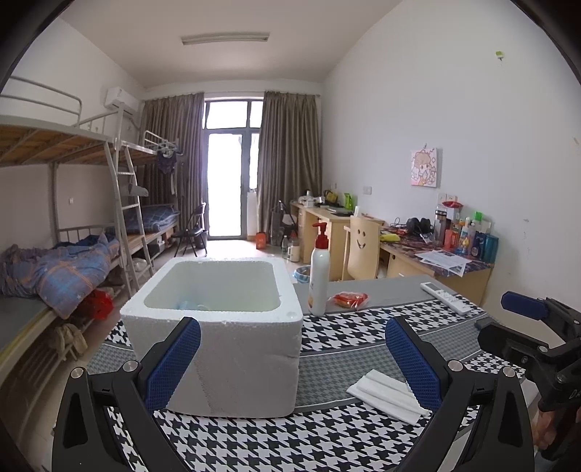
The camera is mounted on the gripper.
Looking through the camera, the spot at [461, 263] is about 0.84 meters away.
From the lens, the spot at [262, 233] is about 3.58 meters away.
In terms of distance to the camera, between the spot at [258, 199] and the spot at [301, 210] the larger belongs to the spot at [258, 199].
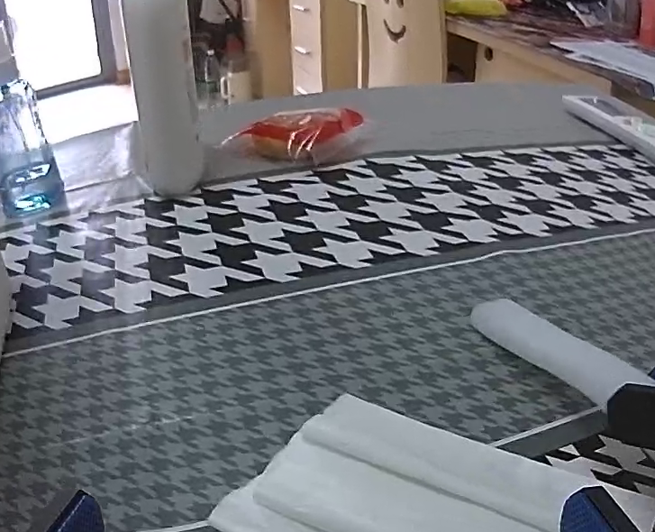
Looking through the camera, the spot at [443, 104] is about 0.48 meters away.
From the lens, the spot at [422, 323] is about 0.23 meters away.
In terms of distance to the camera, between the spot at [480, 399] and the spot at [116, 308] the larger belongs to the spot at [116, 308].
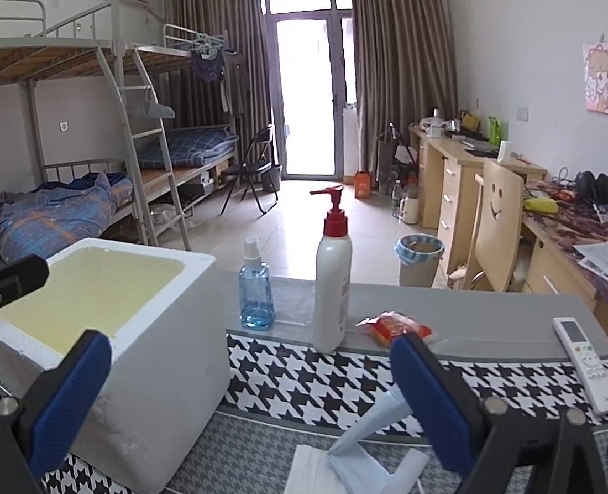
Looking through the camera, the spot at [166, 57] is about 2.28 meters away.
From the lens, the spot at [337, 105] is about 3.68 meters away.
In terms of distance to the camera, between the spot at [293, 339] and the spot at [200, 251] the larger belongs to the spot at [200, 251].
